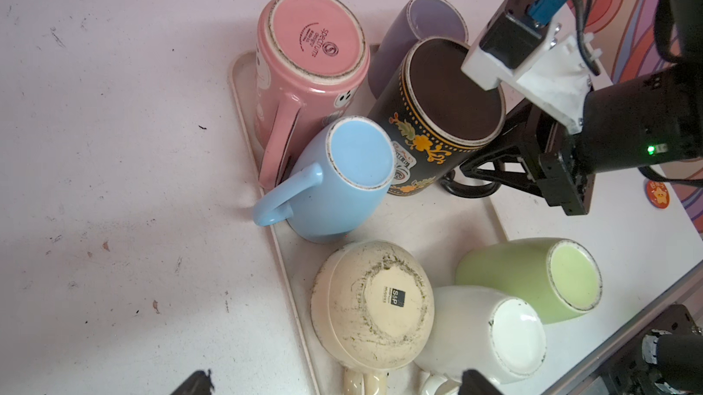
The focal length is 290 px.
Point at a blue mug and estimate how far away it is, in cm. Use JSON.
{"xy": [331, 193], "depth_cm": 21.3}
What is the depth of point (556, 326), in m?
0.36
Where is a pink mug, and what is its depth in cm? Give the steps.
Location: (313, 53)
Endpoints: (256, 88), (355, 91)
Size in pixels = √((355 - 256)² + (91 - 88)²) = 99 px
Real size ≈ 7.7 cm
Depth = focal length · real size / size in pixels = 290 · 7.7 / 99 = 22.6 cm
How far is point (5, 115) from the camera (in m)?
0.25
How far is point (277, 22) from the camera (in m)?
0.21
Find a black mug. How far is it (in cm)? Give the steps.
Location: (438, 115)
Endpoints: (396, 72), (460, 162)
Size in pixels = √((460 - 396)² + (162 - 72)²) = 110 px
Real size ≈ 9.1 cm
Depth = focal length · real size / size in pixels = 290 · 9.1 / 110 = 24.0 cm
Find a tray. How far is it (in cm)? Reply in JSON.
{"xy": [438, 225], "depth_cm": 34.3}
